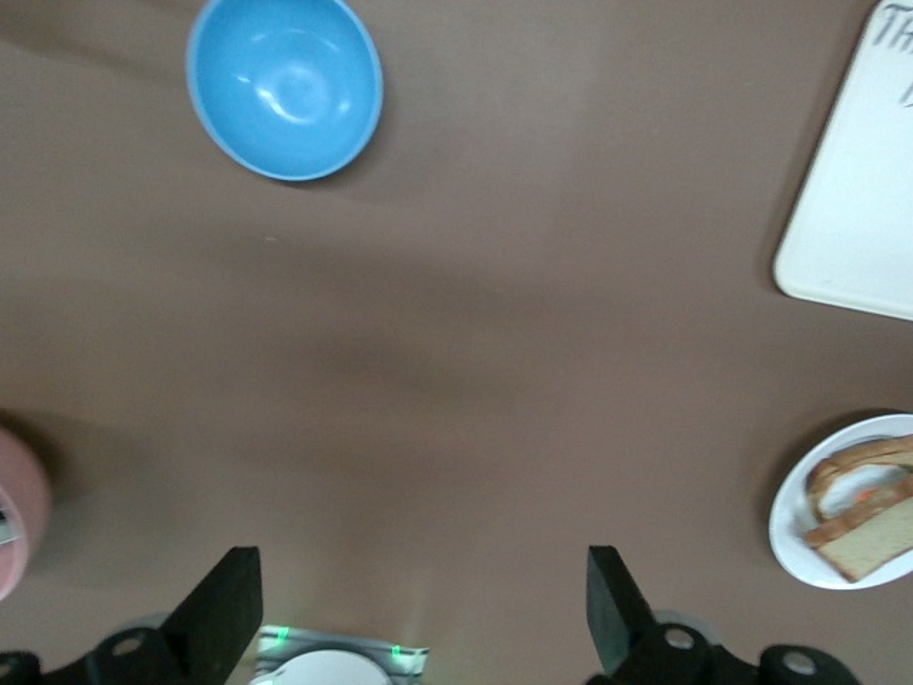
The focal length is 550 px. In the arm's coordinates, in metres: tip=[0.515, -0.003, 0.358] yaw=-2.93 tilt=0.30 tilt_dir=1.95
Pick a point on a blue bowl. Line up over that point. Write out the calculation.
Blue bowl: pixel (283, 72)
Spot straight below the gripper: (427, 270)
Error right in the picture ~ -0.104 m
Error up in the picture ~ 0.163 m
Picture right, in the arm's axes = (cos(yaw), sin(yaw)) = (cos(-2.93), sin(-2.93)) = (-0.978, -0.210)
Picture up, in the arm's axes = (-sin(yaw), cos(yaw)) = (0.210, -0.978)
Move = error right * picture right + error up * picture up = -0.104 * (-0.978, -0.210) + 0.163 * (0.210, -0.978) = (0.136, -0.138) m
New position = tip + move = (0.515, -0.003) + (0.136, -0.138) = (0.651, -0.141) m
Distance to move = sqrt(0.136**2 + (-0.138)**2) = 0.194 m
Lined up before the move (within 0.02 m)? 0.194 >= 0.02, so no
